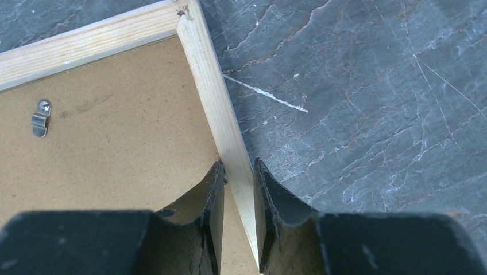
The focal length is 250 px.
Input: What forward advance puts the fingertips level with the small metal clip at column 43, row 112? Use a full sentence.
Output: The approach depth from the fingertips to the small metal clip at column 43, row 112 is about 2.5 centimetres.
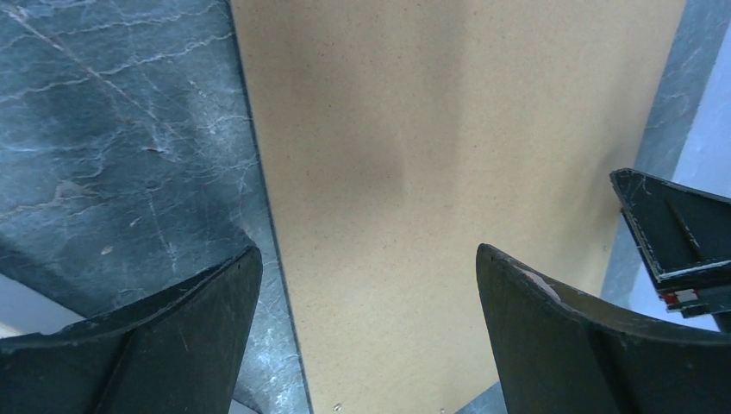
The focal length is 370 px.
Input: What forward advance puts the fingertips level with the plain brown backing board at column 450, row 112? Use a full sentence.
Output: The approach depth from the fingertips to the plain brown backing board at column 450, row 112 is about 6.8 centimetres.
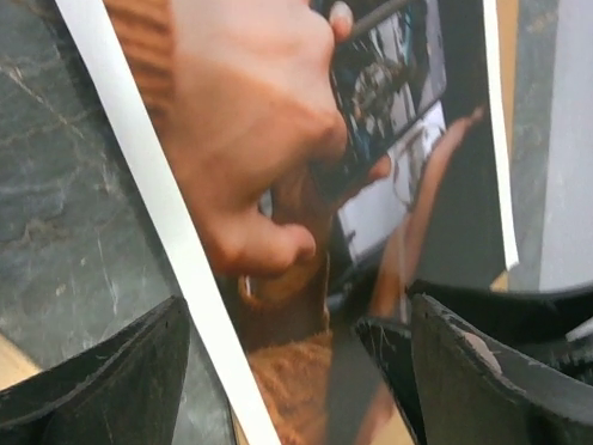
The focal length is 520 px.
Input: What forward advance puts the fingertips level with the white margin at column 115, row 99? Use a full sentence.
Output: The approach depth from the fingertips to the white margin at column 115, row 99 is about 6.6 centimetres.
